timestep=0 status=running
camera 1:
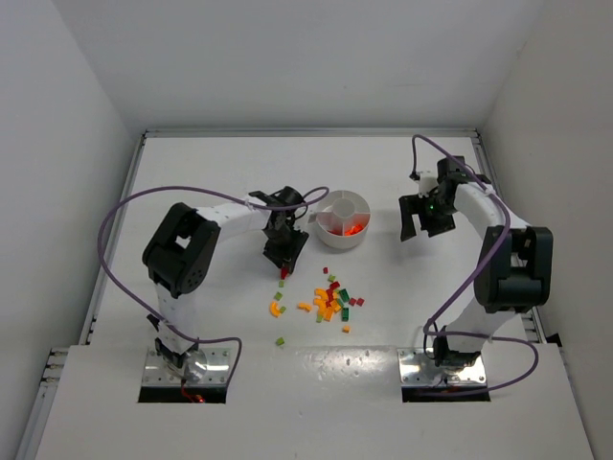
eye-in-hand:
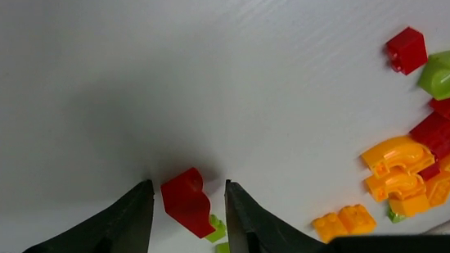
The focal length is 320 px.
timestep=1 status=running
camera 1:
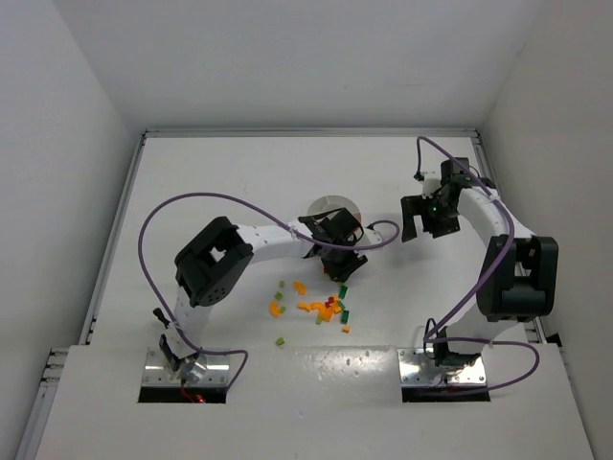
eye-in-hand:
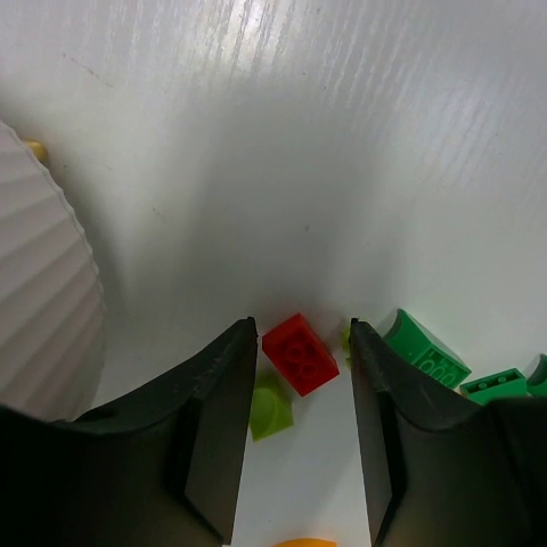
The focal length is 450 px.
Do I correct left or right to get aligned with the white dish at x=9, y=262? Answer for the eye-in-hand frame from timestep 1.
Going by the photo, left.
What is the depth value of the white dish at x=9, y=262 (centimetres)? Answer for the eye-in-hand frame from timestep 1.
It's 7.9 centimetres away.
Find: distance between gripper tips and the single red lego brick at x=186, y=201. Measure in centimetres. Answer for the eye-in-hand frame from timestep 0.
I'd put it at 0.9 centimetres.
